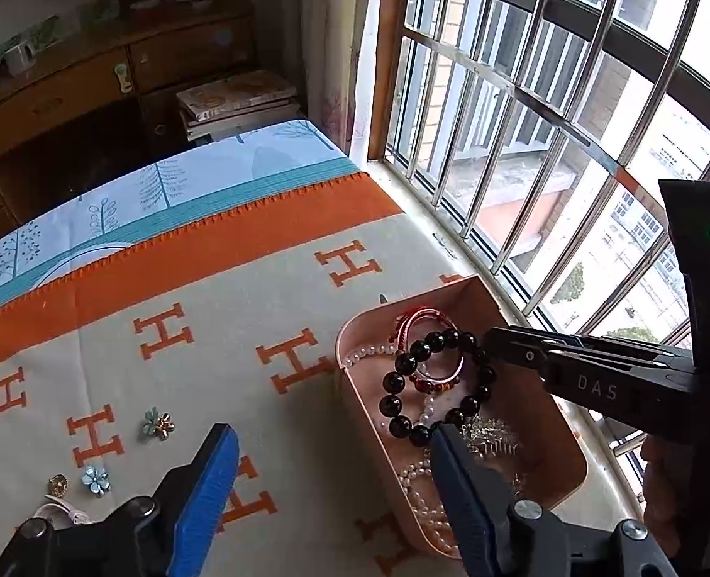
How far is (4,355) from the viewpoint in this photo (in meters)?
0.257

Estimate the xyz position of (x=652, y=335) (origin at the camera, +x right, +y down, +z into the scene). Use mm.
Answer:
(485, 57, 488)

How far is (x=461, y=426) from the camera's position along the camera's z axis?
251 millimetres

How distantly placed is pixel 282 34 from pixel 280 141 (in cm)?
58.5

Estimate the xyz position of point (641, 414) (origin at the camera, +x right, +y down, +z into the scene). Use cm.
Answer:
(10.8, 4.2, 10.9)

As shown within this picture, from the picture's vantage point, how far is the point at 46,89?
0.652 metres

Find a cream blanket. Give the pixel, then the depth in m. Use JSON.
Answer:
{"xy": [206, 299], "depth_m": 0.315}

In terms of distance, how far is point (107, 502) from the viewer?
0.664 ft

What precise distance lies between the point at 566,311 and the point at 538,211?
196 mm

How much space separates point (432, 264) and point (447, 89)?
63.2cm

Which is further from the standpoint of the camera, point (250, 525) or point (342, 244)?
point (342, 244)

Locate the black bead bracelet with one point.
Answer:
(436, 387)

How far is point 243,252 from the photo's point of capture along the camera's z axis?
1.148 ft

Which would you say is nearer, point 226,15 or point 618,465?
point 618,465

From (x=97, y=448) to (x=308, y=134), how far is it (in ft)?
1.439

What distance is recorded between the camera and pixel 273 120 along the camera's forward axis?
2.706ft

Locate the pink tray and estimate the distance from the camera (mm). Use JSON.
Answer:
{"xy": [558, 443], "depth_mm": 234}

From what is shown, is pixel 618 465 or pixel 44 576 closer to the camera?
pixel 44 576

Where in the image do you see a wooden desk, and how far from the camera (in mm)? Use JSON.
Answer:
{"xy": [68, 97], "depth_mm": 709}

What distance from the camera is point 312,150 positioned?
46.6 centimetres

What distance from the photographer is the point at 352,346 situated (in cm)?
28.0
